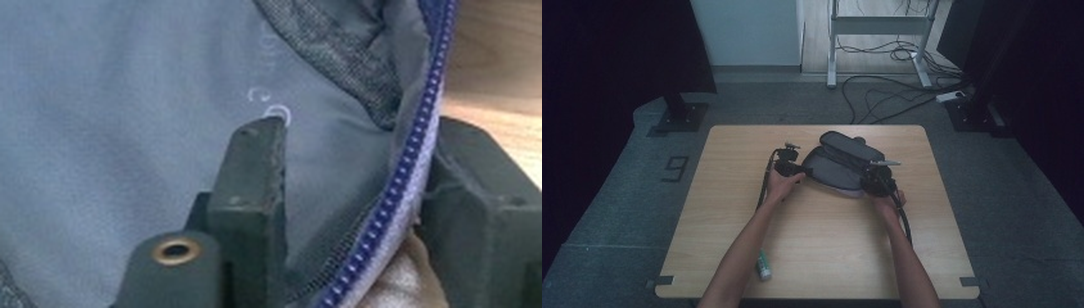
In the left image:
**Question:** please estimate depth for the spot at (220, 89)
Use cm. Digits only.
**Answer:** 13.2

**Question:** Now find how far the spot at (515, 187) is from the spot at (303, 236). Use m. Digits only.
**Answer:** 0.038

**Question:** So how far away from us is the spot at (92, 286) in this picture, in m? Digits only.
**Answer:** 0.096

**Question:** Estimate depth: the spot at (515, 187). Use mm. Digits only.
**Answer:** 72

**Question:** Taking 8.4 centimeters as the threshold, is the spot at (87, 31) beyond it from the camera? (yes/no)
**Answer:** Yes.

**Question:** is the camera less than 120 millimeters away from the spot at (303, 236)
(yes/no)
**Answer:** Yes.

